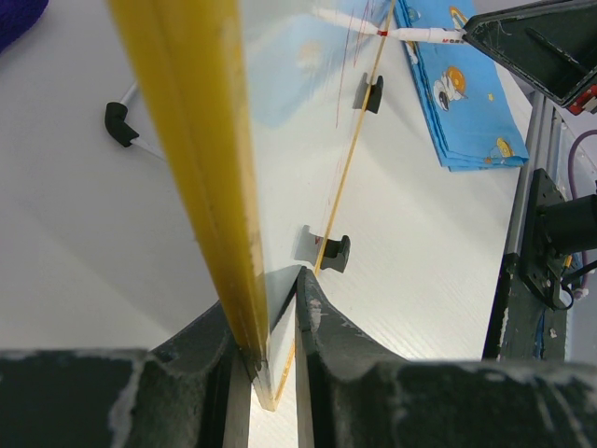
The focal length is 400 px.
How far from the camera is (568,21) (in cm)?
26.1

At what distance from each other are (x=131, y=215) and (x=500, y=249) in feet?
1.295

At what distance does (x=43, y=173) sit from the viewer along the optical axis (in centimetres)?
19.1

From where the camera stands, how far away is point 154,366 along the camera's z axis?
0.119ft

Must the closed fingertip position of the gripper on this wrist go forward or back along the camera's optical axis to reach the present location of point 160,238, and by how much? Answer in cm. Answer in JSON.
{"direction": "forward", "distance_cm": 7.0}

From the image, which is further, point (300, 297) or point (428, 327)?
point (428, 327)

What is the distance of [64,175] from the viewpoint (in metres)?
0.197

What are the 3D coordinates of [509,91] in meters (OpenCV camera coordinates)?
(0.304, -0.190, 0.594)

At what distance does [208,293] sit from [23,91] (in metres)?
0.142

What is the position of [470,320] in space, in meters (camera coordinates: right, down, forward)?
(0.159, 0.089, 0.380)

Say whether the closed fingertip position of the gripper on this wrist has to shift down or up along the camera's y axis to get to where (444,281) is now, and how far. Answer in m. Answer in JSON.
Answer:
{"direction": "down", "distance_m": 0.033}

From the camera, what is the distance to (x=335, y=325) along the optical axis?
91mm

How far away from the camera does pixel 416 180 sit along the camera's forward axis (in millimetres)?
387

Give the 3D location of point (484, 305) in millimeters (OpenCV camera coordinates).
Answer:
(181, 80, 402)

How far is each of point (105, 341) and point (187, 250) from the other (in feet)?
0.209

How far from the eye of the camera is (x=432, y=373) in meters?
0.033

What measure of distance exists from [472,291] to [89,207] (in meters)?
0.344

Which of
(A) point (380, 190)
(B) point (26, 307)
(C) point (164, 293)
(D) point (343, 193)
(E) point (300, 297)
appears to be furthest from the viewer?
(A) point (380, 190)

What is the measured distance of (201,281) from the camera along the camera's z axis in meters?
0.227

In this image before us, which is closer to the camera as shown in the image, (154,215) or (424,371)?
(424,371)

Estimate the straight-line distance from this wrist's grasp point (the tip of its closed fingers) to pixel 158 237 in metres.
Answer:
0.098

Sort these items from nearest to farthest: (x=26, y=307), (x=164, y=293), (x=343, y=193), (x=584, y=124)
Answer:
(x=26, y=307) < (x=164, y=293) < (x=343, y=193) < (x=584, y=124)

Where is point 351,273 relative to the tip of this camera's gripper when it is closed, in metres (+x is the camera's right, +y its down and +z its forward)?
(0.049, 0.017, 0.152)

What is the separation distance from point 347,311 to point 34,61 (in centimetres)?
24.3

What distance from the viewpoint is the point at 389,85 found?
40.5 centimetres

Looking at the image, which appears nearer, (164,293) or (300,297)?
(300,297)

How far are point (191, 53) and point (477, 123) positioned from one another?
19.54 inches
